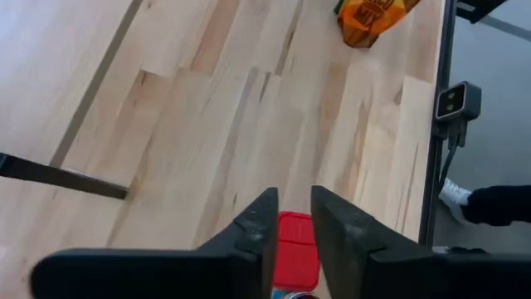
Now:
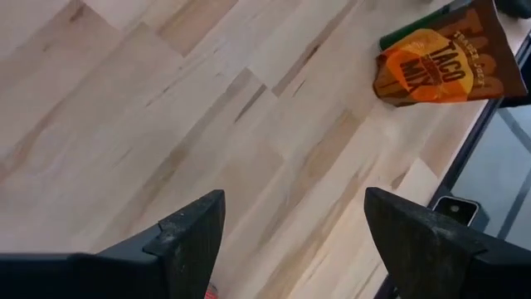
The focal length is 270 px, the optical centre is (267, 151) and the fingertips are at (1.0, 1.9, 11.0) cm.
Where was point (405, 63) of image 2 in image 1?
[355, 13]
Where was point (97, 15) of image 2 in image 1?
[154, 74]
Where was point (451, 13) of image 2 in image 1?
out of view
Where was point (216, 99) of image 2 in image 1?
[241, 93]
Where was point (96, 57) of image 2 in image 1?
[162, 98]
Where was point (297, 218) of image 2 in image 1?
[332, 152]
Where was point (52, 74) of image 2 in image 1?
[143, 117]
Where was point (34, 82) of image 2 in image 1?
[135, 126]
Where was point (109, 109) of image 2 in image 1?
[180, 125]
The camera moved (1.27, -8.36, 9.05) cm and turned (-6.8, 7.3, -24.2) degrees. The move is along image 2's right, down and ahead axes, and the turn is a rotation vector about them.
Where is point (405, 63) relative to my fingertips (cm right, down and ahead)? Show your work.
Match in image 1: (355, 13)
Lens distortion: small
With the camera's turn undone = (355, 13) rotated by (6.8, -7.3, 24.2) degrees = (379, 22)
Shift in y = 22 - 63 = -41 px
Pixels from centre = 22 - 151 = -129 px
Depth = (focal length × move down - pixels from centre × move ahead) / shift = (270 × (-8.36) - (-129) × 9.05) / (-41) = (-2257.2 - (-1167.45)) / (-41) = -1089.75 / (-41) = 26.6 cm
Right of the camera ≈ 13.8 cm
Down from the camera ≈ -8.8 cm
Offset = (right, down, depth) - fingertips = (13.8, -8.8, 26.6) - (1.0, 1.9, 11.0) = (12.8, -10.7, 15.6) cm
Would closing now pinch that exact spot? no
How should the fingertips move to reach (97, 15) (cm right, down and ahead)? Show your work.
Match in image 1: (154, 74)
Lens distortion: small
With the camera's turn undone = (154, 74) rotated by (6.8, -7.3, 24.2) degrees = (159, -19)
Shift in x = 159 - 97 = 62 px
Pixels from centre = 159 - 267 = -108 px
Depth = (focal length × move right - pixels from centre × move ahead) / shift = (270 × 1.27 - (-108) × 9.05) / 62 = (342.9 - (-977.4)) / 62 = 1320.3 / 62 = 21.3 cm
Right of the camera ≈ -13.6 cm
Down from the camera ≈ -10.9 cm
Offset = (right, down, depth) - fingertips = (-13.6, -10.9, 21.3) - (1.0, 1.9, 11.0) = (-14.6, -12.8, 10.3) cm
Would closing now pinch that exact spot? no
